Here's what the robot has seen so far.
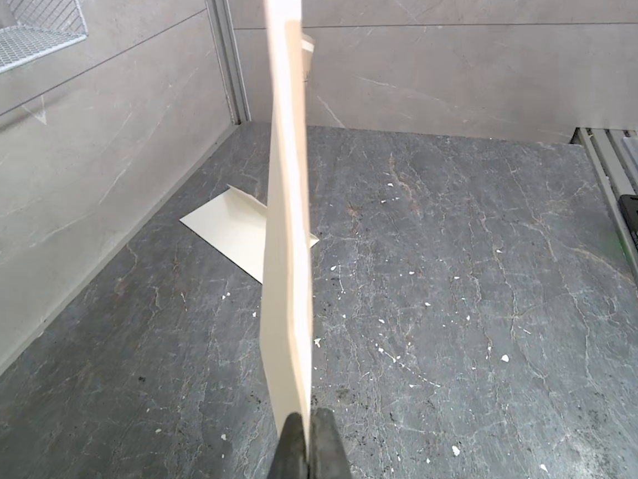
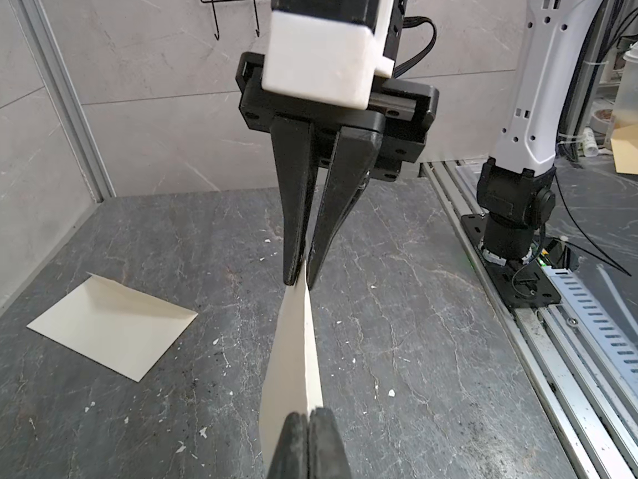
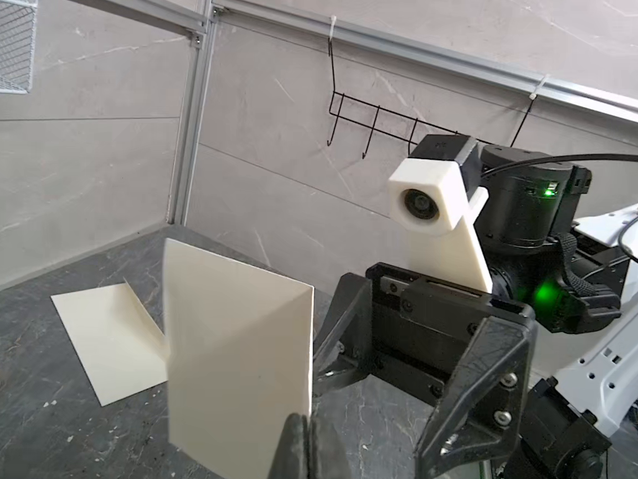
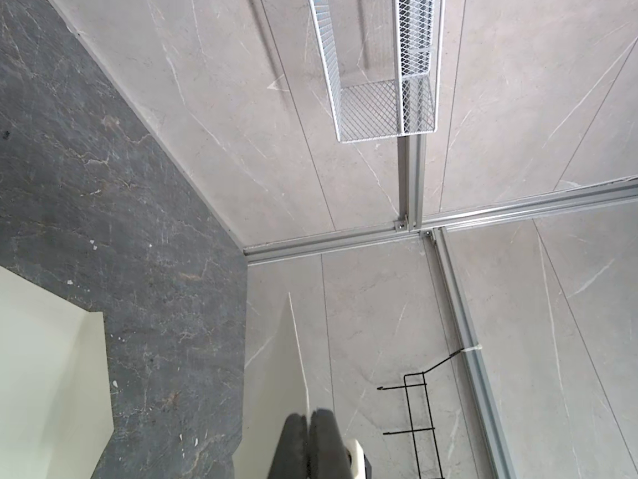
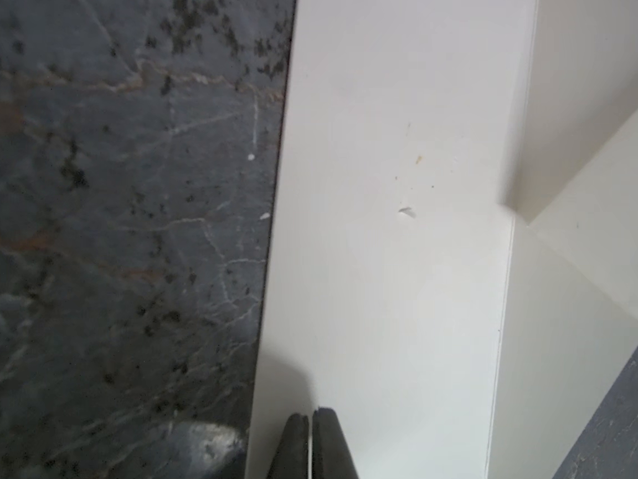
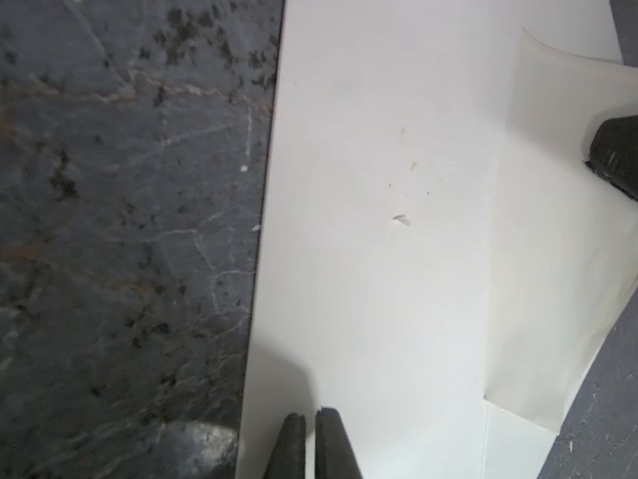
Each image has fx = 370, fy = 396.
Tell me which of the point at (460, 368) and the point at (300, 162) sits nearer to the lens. the point at (300, 162)
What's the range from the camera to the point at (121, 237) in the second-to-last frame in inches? 2.8 inches
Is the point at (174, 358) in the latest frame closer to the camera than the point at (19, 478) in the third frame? yes
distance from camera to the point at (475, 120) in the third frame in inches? 26.4 inches
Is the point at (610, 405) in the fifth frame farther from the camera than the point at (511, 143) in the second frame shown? no
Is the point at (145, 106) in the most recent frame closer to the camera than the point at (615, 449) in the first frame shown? yes
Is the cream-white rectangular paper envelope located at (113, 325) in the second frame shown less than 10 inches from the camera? no
